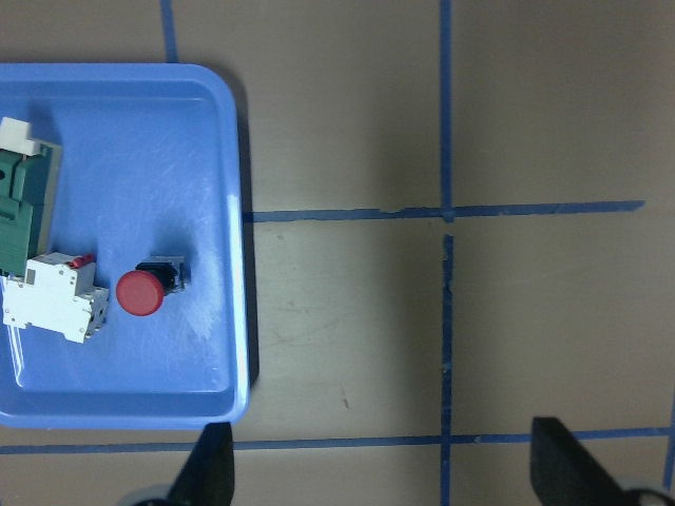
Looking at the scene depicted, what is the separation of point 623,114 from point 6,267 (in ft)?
1.86

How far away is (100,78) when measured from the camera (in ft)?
1.32

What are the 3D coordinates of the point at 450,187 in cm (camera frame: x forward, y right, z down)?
(45.2, 10.2, -6.3)

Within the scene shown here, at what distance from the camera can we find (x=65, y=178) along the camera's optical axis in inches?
17.51

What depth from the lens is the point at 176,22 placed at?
0.42 m

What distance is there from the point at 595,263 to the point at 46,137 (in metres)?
0.52

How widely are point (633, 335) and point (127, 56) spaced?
544 mm

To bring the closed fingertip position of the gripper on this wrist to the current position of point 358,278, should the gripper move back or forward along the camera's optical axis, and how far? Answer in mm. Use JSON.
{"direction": "forward", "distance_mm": 310}

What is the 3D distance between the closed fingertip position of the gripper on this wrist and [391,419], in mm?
364

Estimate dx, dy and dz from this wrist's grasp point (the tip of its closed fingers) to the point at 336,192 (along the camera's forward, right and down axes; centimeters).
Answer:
(29.2, -1.6, -11.5)

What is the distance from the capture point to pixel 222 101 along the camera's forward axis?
40.5 centimetres

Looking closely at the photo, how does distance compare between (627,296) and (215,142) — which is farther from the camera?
(627,296)

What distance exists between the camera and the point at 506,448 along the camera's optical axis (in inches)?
20.20

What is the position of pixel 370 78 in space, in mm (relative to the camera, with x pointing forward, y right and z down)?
(430, 27, -155)

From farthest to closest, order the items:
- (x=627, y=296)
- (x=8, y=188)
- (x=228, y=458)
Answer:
(x=627, y=296), (x=8, y=188), (x=228, y=458)

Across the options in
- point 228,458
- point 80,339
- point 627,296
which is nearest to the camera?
point 228,458

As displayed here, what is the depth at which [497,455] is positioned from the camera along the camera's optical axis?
1.689ft

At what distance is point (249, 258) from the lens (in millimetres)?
464

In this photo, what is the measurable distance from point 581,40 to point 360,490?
48.8 centimetres

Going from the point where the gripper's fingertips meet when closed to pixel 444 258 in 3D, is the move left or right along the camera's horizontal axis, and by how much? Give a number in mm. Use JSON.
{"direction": "right", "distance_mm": 87}

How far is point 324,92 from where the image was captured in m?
0.43

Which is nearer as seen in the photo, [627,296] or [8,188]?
[8,188]

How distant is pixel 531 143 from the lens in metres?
0.44

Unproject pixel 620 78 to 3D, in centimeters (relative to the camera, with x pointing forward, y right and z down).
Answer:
(43.2, 24.8, -15.6)

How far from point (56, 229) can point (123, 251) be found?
6.4 centimetres

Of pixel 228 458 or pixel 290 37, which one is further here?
pixel 290 37

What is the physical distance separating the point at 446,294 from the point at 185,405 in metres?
0.28
